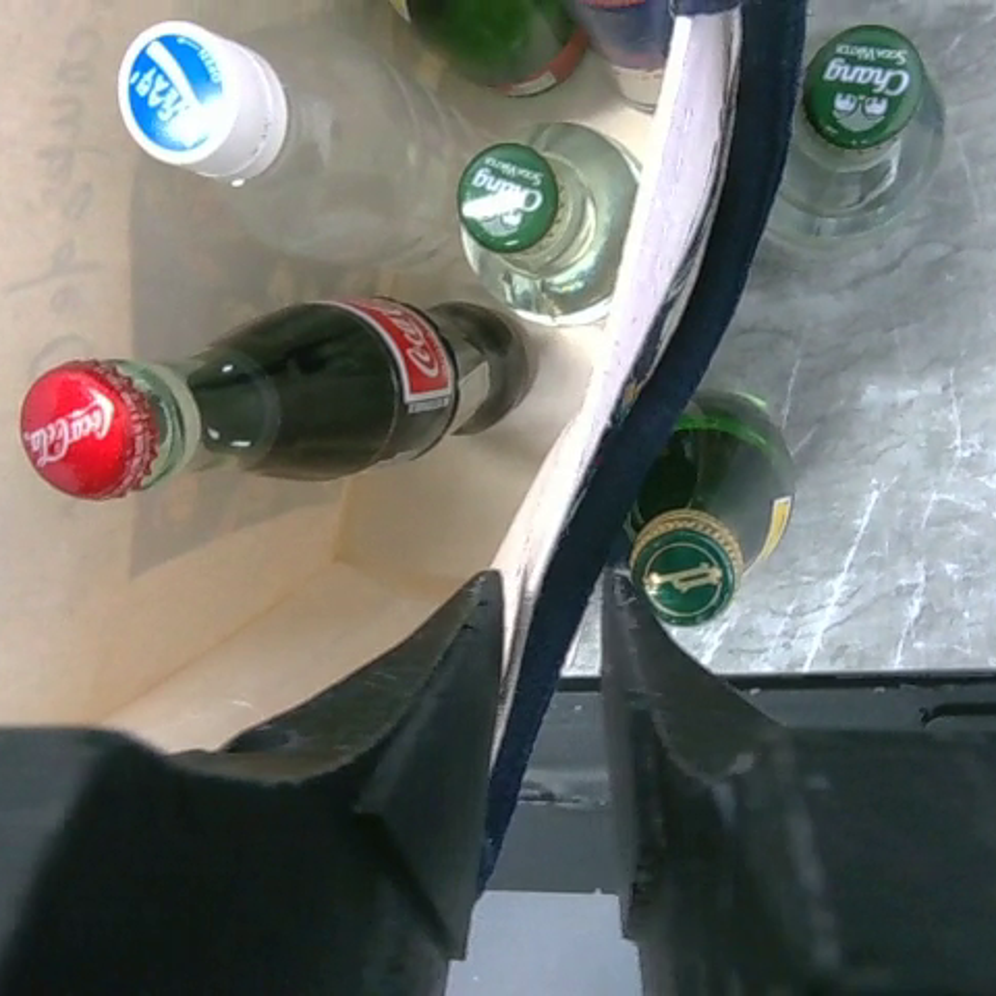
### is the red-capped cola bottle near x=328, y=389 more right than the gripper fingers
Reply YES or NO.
NO

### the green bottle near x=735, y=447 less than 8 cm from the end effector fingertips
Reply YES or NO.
NO

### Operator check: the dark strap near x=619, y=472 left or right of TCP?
right

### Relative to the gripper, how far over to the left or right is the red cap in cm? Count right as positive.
-9.0

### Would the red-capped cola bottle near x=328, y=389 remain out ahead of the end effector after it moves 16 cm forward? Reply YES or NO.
NO

